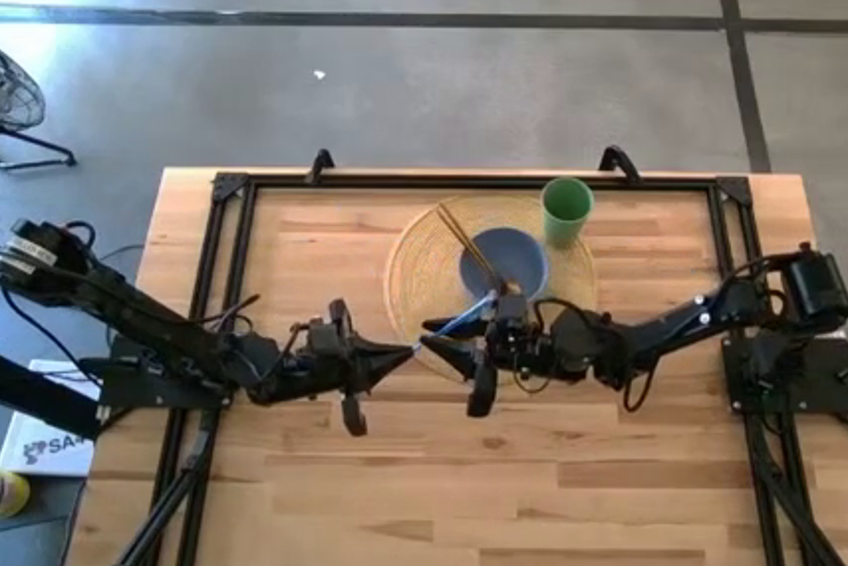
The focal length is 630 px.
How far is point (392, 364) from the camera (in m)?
0.83
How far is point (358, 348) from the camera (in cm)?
81.8
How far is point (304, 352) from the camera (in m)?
0.81
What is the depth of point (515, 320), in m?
0.74
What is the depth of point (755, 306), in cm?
68.5
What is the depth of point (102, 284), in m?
0.70
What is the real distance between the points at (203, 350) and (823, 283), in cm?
72.5
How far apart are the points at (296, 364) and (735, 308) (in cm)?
52.9
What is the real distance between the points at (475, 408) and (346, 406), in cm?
15.8
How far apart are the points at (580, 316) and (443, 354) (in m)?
0.18
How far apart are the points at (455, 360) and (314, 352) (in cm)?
17.4
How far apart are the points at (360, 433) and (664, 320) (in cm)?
39.8
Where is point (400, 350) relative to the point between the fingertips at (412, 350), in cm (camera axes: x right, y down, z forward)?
-1.5, -0.1, -0.7
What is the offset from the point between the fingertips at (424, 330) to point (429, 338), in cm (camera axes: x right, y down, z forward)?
0.9, 0.9, -1.5
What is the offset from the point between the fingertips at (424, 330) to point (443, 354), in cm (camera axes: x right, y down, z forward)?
2.6, 3.0, -0.7
